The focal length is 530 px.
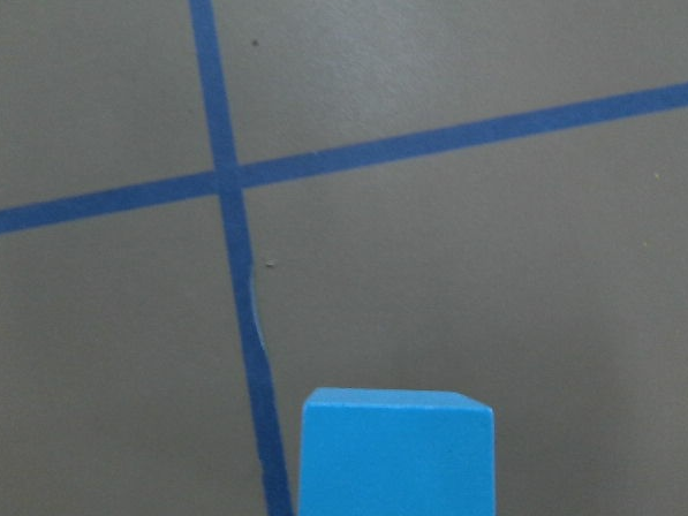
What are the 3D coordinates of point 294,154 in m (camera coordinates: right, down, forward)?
(-0.021, -0.043, 0.222)

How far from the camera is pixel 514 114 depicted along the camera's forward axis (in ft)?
0.729

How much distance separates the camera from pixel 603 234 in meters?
0.214

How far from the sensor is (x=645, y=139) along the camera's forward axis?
0.720 feet

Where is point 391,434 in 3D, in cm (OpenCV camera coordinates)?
(1.1, 4.1, 12.3)

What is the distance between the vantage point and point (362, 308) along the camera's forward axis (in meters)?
0.212

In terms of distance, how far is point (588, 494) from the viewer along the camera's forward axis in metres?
0.200

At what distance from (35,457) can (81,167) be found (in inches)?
4.64

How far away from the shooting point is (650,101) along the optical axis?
8.73 inches

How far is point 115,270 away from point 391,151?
12.3cm

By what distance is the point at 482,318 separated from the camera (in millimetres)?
210

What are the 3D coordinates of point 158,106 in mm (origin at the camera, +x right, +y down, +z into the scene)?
(-79, -65, 227)

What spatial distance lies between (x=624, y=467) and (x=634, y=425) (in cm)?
1.6

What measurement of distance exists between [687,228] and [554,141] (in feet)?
0.207

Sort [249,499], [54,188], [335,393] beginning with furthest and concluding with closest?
[54,188] > [249,499] > [335,393]

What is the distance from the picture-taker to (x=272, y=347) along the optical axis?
8.29 inches

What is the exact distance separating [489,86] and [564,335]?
107 mm

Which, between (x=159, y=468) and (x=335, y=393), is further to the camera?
(x=159, y=468)

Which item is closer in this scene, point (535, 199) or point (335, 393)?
point (335, 393)

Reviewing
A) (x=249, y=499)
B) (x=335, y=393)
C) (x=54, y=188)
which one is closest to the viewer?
(x=335, y=393)

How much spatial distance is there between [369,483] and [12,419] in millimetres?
163

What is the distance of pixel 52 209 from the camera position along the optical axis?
0.222 meters

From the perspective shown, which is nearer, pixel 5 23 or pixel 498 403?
pixel 498 403
